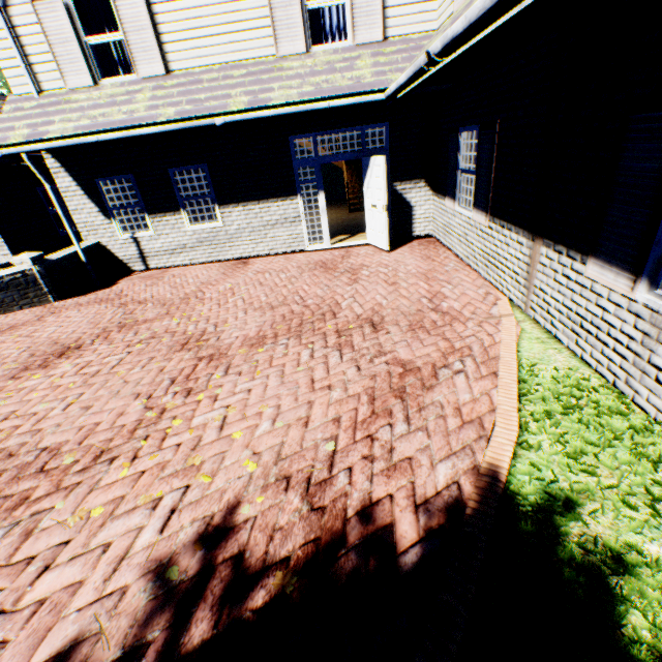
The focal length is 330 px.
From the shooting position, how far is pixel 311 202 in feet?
59.7

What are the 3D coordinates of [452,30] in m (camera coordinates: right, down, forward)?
(1.11, -2.75, 3.03)

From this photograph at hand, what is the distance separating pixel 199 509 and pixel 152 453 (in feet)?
3.02

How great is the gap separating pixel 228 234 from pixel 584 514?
31.3 feet

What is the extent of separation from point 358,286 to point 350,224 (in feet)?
19.4

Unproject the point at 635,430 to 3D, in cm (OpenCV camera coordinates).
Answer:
(267, 88, 290)

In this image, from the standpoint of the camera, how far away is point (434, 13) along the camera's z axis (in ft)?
23.9

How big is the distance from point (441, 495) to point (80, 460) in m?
3.34

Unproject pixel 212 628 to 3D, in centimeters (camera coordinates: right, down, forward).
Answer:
(-69, 174, 193)

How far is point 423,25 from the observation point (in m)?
7.36

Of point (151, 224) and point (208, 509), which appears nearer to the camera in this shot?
point (208, 509)

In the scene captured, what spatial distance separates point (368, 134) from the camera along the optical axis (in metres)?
17.0

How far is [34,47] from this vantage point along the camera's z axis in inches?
295

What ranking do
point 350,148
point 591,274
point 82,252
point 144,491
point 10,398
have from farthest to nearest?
point 350,148
point 82,252
point 10,398
point 591,274
point 144,491

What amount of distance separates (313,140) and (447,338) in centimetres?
656

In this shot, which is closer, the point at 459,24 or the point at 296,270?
the point at 459,24

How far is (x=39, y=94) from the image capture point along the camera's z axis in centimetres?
786

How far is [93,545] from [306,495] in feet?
5.21

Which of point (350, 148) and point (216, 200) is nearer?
point (216, 200)

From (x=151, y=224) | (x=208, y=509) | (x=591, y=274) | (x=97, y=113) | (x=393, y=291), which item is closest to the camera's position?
(x=208, y=509)

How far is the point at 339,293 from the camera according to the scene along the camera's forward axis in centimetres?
664

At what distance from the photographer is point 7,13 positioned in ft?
23.7

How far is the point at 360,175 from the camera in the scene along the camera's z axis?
15.3 metres
